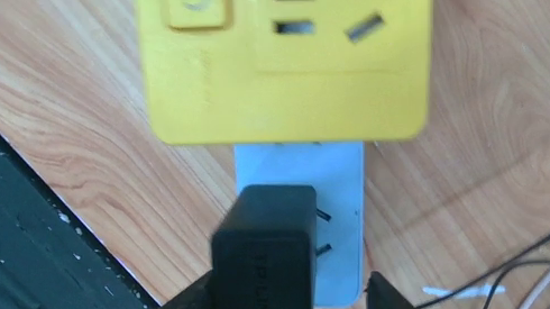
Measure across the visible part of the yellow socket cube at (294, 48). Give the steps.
True span: about 5.8 cm
Edge pixels: (139, 48), (430, 48)
Span in pixels = 430 - 139 = 291 px
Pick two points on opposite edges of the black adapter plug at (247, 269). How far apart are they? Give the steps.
True span: about 2.5 cm
Edge pixels: (212, 268), (312, 272)
Span in pixels = sqrt((312 - 212)^2 + (272 - 268)^2) = 100 px
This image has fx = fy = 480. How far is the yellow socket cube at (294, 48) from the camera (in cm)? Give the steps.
Distance from the camera = focal length * true span / span in pixels = 480 * 5.8 / 291 = 9.6 cm
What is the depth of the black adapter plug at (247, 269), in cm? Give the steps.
Distance from the camera = focal length * true span / span in pixels = 480 * 2.5 / 100 = 12.0 cm
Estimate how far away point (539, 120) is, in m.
0.181
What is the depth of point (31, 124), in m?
0.193
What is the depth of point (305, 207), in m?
0.142
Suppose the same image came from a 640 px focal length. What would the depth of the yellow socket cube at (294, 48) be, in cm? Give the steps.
Distance from the camera = focal length * true span / span in pixels = 640 * 5.8 / 291 = 12.8 cm
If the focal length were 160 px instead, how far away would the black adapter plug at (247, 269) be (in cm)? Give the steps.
Distance from the camera = focal length * true span / span in pixels = 160 * 2.5 / 100 = 4.0 cm
